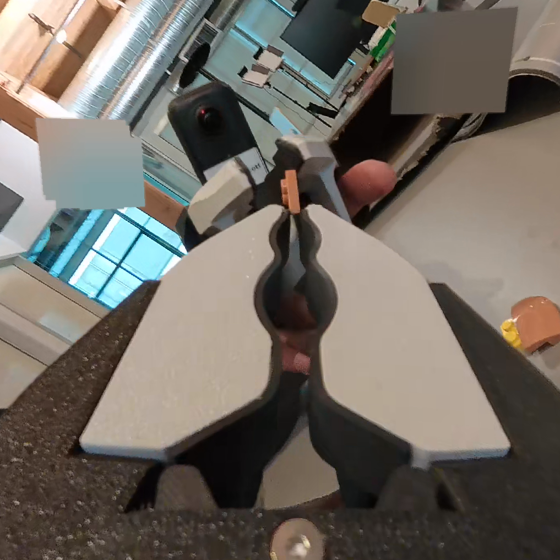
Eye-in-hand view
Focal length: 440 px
whether point (300,314) is farther from the viewer than the small brown plate seen at (290,193)
Reply YES or NO.
YES
I'd like to know how much farther point (21,74) is than point (173,287) from where the camera is.
417.3cm
Distance of point (192,239) from camera < 36cm? Reply YES or NO.
YES
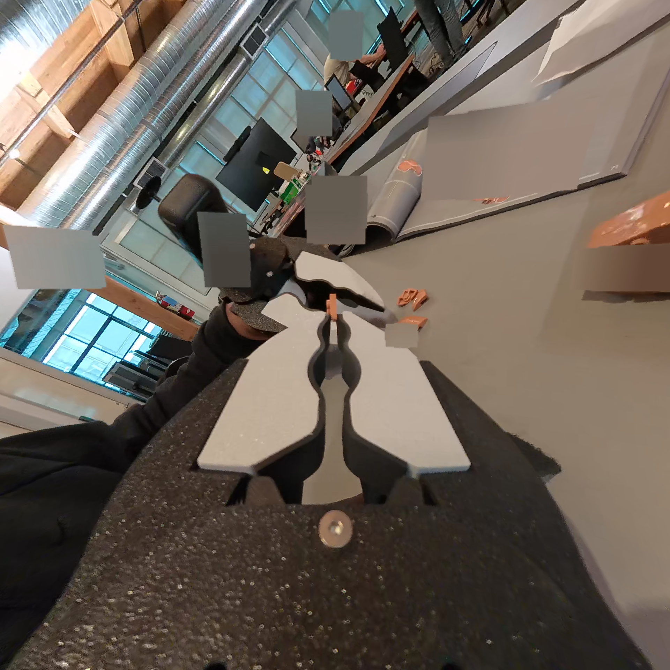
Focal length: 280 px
whether point (227,457) is farther from the viewer than point (74,488)
Reply YES or NO.
NO
I'd like to know how much farther point (240,2) is than point (626,366) from where the camera is.
423.9cm
Distance of point (365,88) from camera < 300cm? Reply YES or NO.
NO
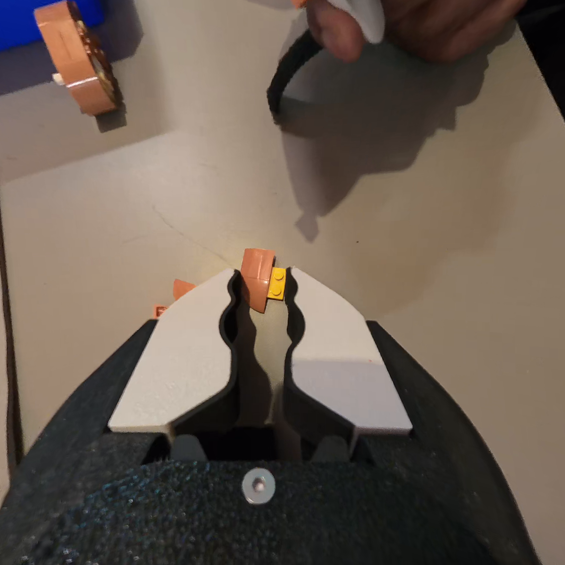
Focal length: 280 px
Distance of the grey table seen at (434,287) from camera < 40cm? Reply YES or NO.
YES
